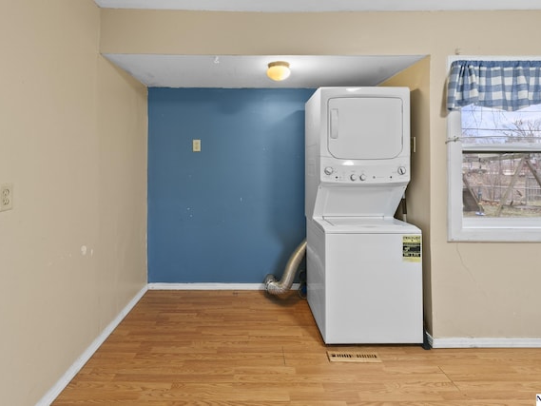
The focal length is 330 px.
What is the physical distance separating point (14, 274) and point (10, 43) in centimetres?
96

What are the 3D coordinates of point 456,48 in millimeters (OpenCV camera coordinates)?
(1206, -996, 2122)

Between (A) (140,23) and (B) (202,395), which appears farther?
(A) (140,23)

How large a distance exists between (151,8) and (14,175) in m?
1.38

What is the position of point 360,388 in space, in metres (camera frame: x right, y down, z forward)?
(0.48, 0.97, 1.74)

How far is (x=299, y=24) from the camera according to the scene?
2174 mm

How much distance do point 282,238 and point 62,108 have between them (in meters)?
2.05

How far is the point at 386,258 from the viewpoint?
82.7 inches

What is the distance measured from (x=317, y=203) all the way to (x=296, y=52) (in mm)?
1057

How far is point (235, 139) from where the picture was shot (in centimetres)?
314

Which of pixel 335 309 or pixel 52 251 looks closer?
pixel 52 251

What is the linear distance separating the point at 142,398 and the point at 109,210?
1.26 meters

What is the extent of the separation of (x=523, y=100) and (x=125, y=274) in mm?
3067

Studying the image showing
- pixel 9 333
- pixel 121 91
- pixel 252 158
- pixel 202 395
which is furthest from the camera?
pixel 252 158

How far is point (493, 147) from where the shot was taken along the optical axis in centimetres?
219

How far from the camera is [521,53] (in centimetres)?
209

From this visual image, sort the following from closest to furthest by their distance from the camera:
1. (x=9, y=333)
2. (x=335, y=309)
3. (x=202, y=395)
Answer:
1. (x=9, y=333)
2. (x=202, y=395)
3. (x=335, y=309)

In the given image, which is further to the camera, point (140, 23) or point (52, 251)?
point (140, 23)

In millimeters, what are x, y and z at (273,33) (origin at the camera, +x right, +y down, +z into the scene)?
(20, -1108, 2176)

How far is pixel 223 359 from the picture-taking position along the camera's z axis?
2.01 m

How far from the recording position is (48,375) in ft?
5.46

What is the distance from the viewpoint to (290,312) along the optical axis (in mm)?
2700

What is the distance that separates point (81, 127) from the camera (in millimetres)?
1956
